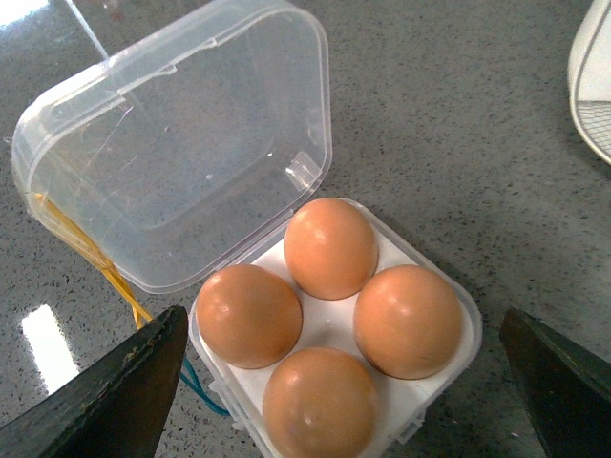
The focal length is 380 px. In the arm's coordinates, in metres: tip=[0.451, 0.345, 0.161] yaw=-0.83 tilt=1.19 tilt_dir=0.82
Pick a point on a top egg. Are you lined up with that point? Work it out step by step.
Top egg: pixel (329, 239)
Where the gripper would land if lowered straight down: (349, 367)
Gap right in the picture ≈ -0.004 m
Gap up in the picture ≈ 0.051 m
Picture right, in the arm's axes = (cos(yaw), sin(yaw)) = (cos(-0.83), sin(-0.83)) = (0.675, -0.738)
Picture up, in the arm's axes = (-sin(yaw), cos(yaw)) = (0.738, 0.675)
Move = gap right · picture right + gap up · picture up = -0.004 · (0.675, -0.738) + 0.051 · (0.738, 0.675) = (0.035, 0.037) m
Goal = tip + move = (0.451, 0.345) + (0.035, 0.037) = (0.486, 0.382) m
Distance to move = √(0.035² + 0.037²) = 0.051 m
Lined up (within 0.02 m)? 0.051 ≥ 0.02, so no
